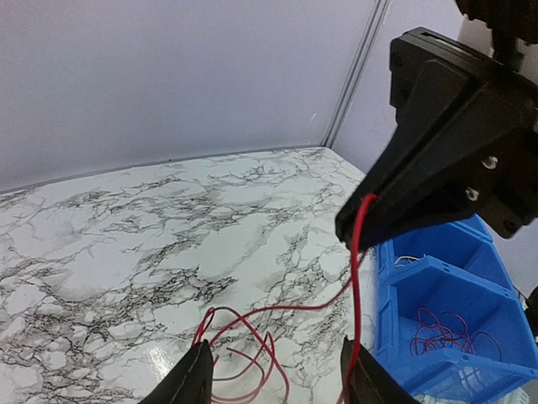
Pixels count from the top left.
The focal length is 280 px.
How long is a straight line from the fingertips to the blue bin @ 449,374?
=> 10.9 in.
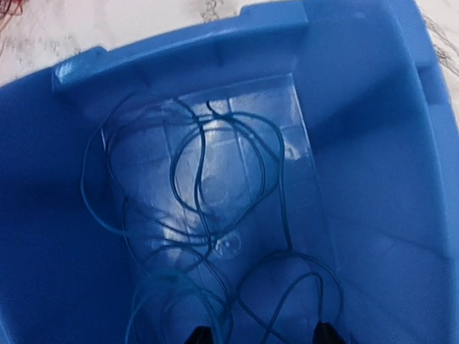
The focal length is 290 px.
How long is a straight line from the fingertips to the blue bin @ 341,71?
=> 4.1 in.
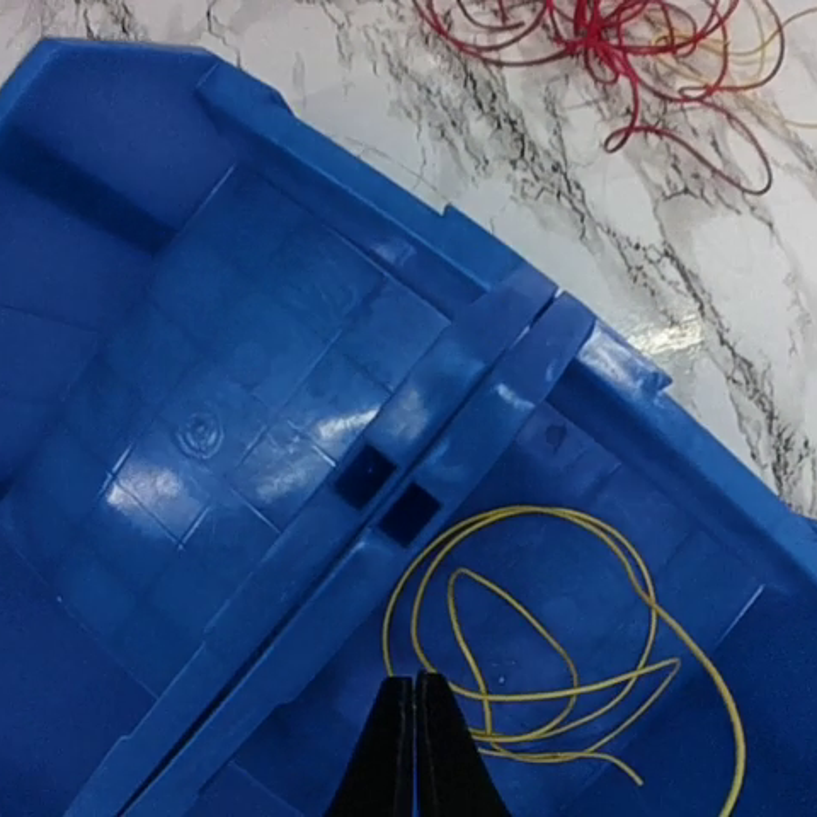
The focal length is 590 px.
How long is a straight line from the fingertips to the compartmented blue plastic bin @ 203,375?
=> 6.5 in.
